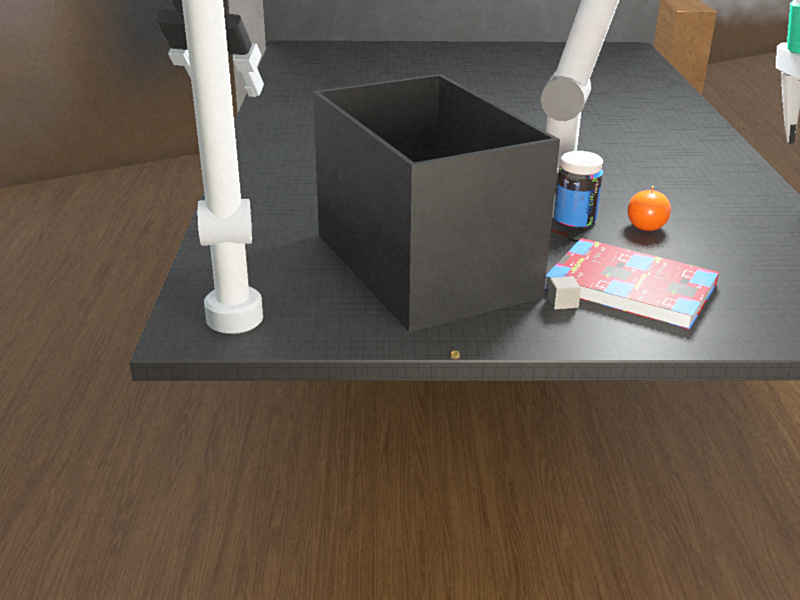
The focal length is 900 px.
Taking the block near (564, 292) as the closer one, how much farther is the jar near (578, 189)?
0.19 metres.

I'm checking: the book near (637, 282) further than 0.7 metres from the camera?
Yes.

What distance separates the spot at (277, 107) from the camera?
1.87 metres.

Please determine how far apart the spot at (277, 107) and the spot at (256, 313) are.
0.86 metres.

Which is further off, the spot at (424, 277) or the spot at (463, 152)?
The spot at (463, 152).

